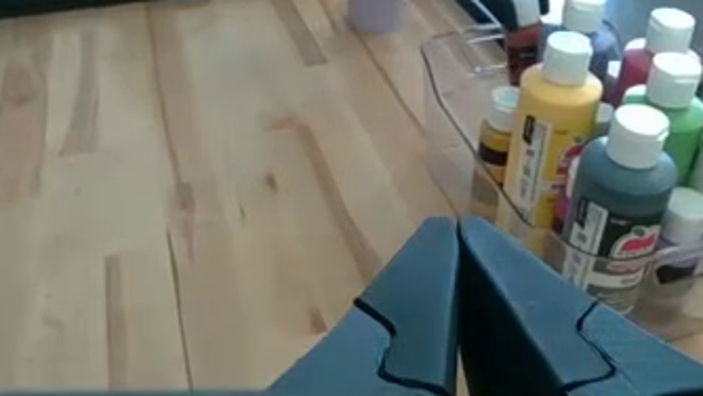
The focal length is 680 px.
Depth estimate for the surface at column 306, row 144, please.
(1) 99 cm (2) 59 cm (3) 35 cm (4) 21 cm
(2)
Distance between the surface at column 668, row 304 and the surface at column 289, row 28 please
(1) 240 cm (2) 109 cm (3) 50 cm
(3)
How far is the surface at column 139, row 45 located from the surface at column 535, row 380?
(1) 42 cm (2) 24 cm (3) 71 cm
(3)
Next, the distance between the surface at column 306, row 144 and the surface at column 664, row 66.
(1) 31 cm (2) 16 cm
(1)
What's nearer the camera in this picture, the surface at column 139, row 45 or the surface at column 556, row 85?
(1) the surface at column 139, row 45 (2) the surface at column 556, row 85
(2)
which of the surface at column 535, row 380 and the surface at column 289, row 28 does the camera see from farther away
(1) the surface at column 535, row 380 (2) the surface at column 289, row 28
(2)
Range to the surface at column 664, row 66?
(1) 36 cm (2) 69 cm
(1)
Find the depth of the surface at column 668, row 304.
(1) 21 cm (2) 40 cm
(2)
